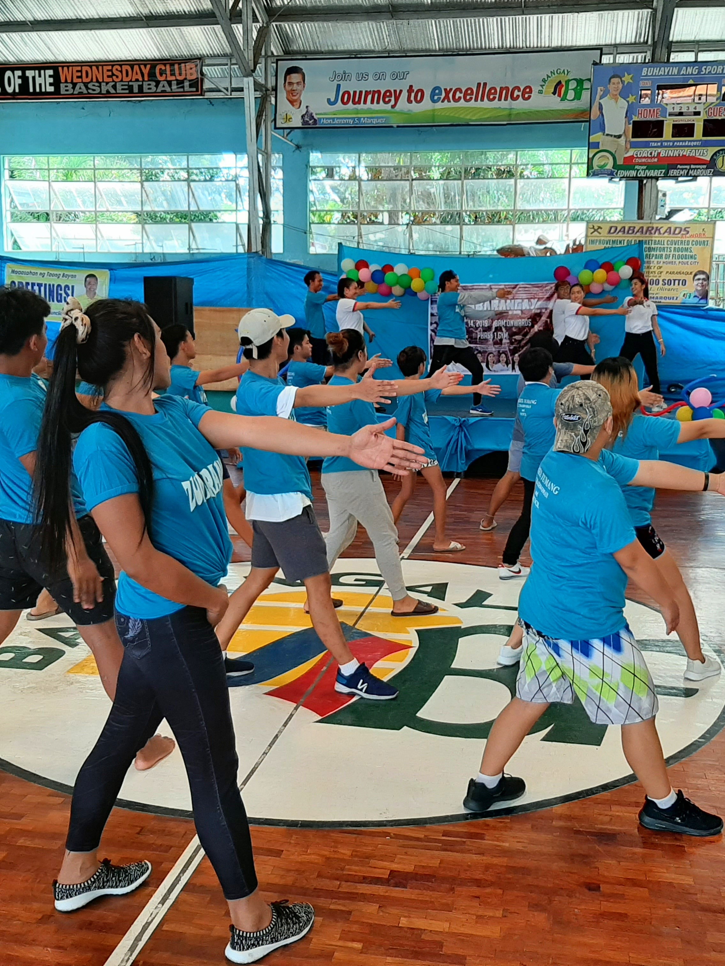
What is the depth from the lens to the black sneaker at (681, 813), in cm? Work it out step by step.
Edge pixels: (640, 811), (723, 822)
Actual size across the view ≈ 25.6 cm
Size in pixels = sqrt((723 - 640)^2 + (822 - 811)^2) = 84 px
Focal length ≈ 970 px
Depth = focal length * actual size / size in pixels = 970 * 25.6 / 84 = 295.6 cm
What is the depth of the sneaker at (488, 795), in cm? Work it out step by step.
Edge pixels: (464, 797), (525, 789)
Actual size across the view ≈ 19.6 cm
Size in pixels = sqrt((525 - 464)^2 + (797 - 789)^2) = 62 px
Depth = focal length * actual size / size in pixels = 970 * 19.6 / 62 = 306.6 cm
